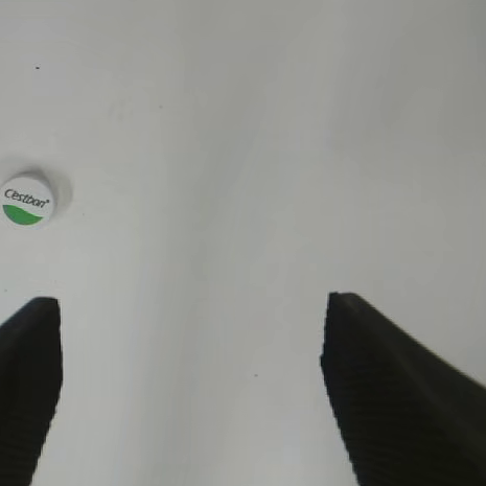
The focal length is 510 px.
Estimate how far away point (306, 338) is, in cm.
35.4
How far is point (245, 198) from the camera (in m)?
0.324
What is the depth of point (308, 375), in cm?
36.0
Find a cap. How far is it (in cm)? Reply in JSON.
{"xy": [27, 201], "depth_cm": 28.9}
